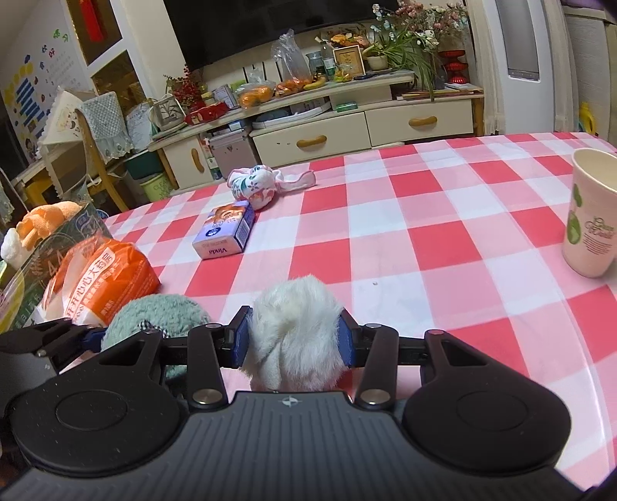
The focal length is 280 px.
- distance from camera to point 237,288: 9.6 inches
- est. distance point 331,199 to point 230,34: 54.5 inches
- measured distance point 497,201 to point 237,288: 10.3 inches
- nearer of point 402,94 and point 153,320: point 153,320
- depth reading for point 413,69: 41.2 inches
